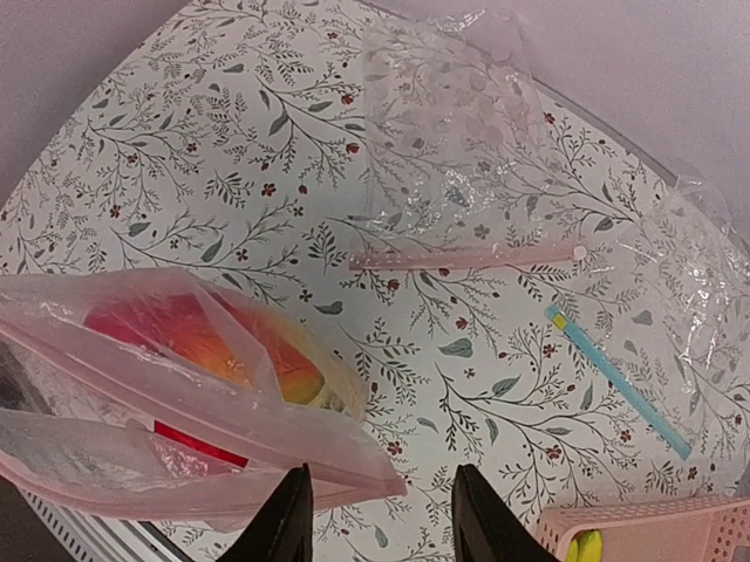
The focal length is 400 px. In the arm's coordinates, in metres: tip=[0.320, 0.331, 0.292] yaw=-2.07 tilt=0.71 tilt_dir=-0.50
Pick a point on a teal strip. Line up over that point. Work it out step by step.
Teal strip: pixel (571, 330)
Spot straight below the gripper: (380, 413)
Gap right in the image ~ 0.201 m
Gap up in the image ~ 0.072 m
Image right, in the arm's axes = (cos(yaw), sin(yaw)) = (cos(-2.07), sin(-2.07)) = (-0.479, -0.878)
Image up, in the arm's axes = (-sin(yaw), cos(yaw)) = (0.878, -0.479)
Move = gap right * image right + gap up * image up = 0.201 * (-0.479, -0.878) + 0.072 * (0.878, -0.479) = (-0.033, -0.211) m
New position = tip + move = (0.320, 0.331) + (-0.033, -0.211) = (0.287, 0.120) m
Length of the move = sqrt((-0.033)**2 + (-0.211)**2) = 0.214 m
Lined up before the move (within 0.02 m)? 0.214 >= 0.02, so no
